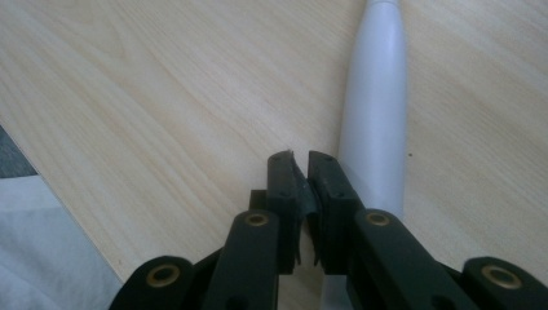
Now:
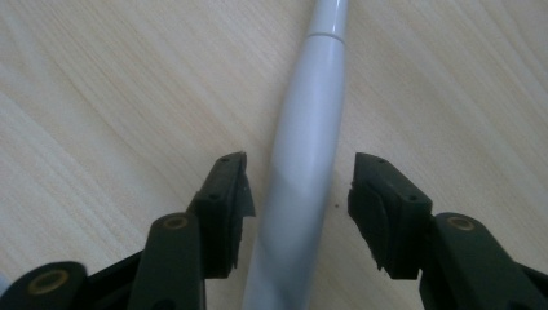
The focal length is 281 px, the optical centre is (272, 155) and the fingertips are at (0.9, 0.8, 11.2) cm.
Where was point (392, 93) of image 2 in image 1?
[447, 60]
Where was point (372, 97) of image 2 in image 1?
[429, 64]
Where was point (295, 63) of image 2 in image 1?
[356, 31]
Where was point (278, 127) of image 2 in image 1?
[346, 90]
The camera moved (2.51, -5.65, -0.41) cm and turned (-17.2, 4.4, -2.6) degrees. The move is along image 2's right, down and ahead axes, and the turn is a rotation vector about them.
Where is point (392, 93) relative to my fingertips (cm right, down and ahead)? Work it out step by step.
Match in image 1: (447, 60)
Lens distortion: small
With the camera's turn undone = (447, 60) rotated by (17.2, -4.4, 2.6) degrees = (449, -31)
Shift in y = -31 − 93 = -124 px
Pixels from centre = -31 − 155 = -186 px
Depth = (focal length × move down − pixels from centre × move ahead) ÷ shift = (281 × (-5.65) − (-186) × (-0.41)) ÷ (-124) = (-1587.65 − 76.26) ÷ (-124) = -1663.91 ÷ (-124) = 13.4 cm
Right of the camera = (x − centre x) × depth ÷ focal length = (392 − 272) × 13.4 ÷ 281 = 5.7 cm
Down from the camera = (y − centre y) × depth ÷ focal length = (93 − 155) × 13.4 ÷ 281 = -3.0 cm
From the fingertips = (right, down, depth) − fingertips = (5.7, -3.0, 13.4) − (0.9, 0.8, 11.2) = (4.8, -3.8, 2.2) cm
Between the fingers? no
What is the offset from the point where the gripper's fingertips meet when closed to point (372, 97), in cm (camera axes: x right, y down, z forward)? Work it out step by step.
Match in image 1: (429, 64)
Lens distortion: small
With the camera's turn undone = (429, 64) rotated by (17.2, -4.4, 2.6) degrees = (429, -28)
Shift in y = -28 − 97 = -125 px
Pixels from centre = -28 − 155 = -183 px
Depth = (focal length × move down − pixels from centre × move ahead) ÷ shift = (281 × (-5.65) − (-183) × (-0.41)) ÷ (-125) = (-1587.65 − 75.03) ÷ (-125) = -1662.68 ÷ (-125) = 13.3 cm
Right of the camera = (x − centre x) × depth ÷ focal length = (372 − 272) × 13.3 ÷ 281 = 4.7 cm
Down from the camera = (y − centre y) × depth ÷ focal length = (97 − 155) × 13.3 ÷ 281 = -2.7 cm
From the fingertips = (right, down, depth) − fingertips = (4.7, -2.7, 13.3) − (0.9, 0.8, 11.2) = (3.8, -3.5, 2.1) cm
Between the fingers? no
